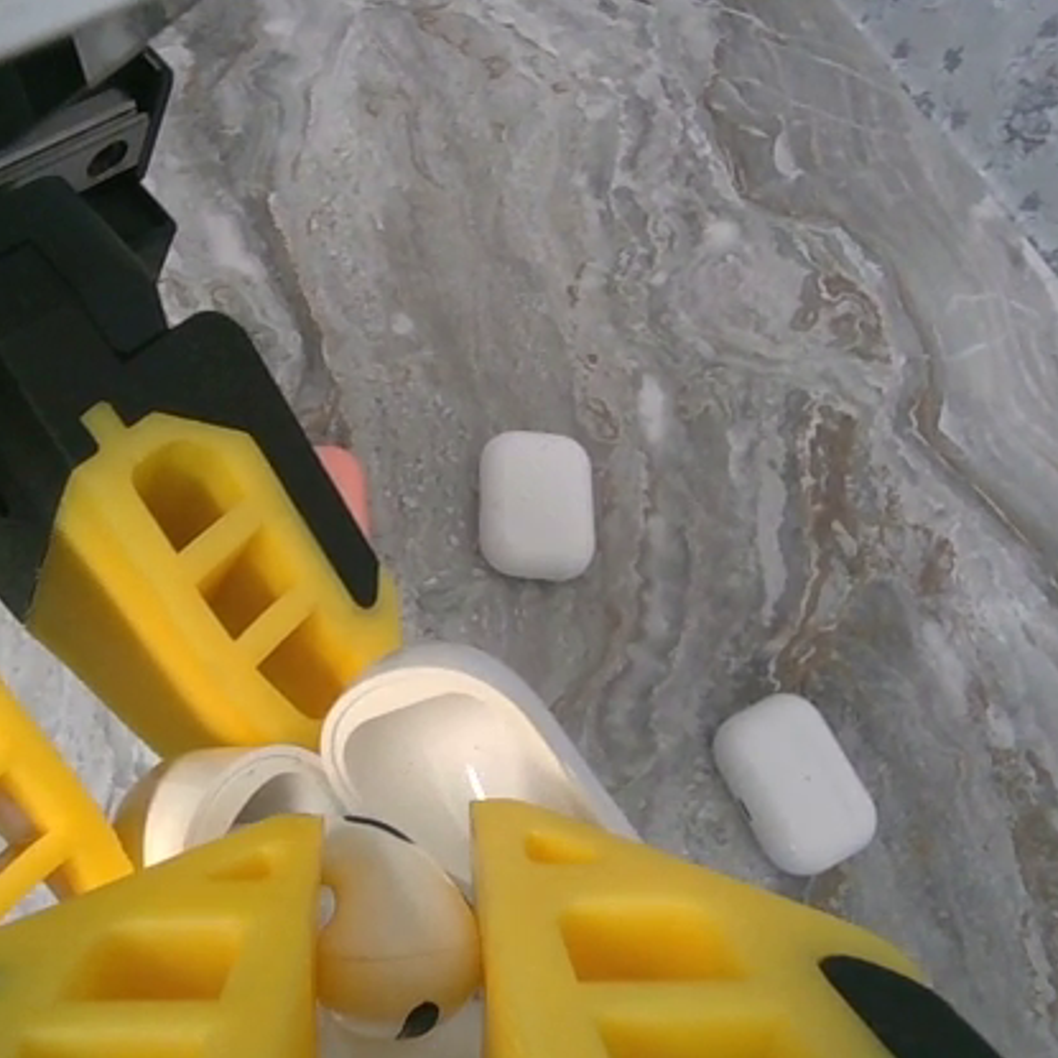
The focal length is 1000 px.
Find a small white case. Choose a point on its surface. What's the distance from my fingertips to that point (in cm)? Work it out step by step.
Where the fingertips would meet: pixel (397, 854), depth: about 9.3 cm
Small white case: pixel (781, 758), depth: about 35.4 cm
Ahead = object depth - fingertip depth = 35.4 - 9.3 = 26.1 cm
Right of the fingertips: about 14.0 cm
Down from the fingertips: about 6.5 cm
Straight-line distance = sqrt(ahead^2 + right^2 + down^2) = sqrt(26.1^2 + 14.0^2 + 6.5^2) = 30.3 cm
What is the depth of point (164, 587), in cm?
10.2
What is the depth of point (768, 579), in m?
0.406
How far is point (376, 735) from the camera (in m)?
0.100
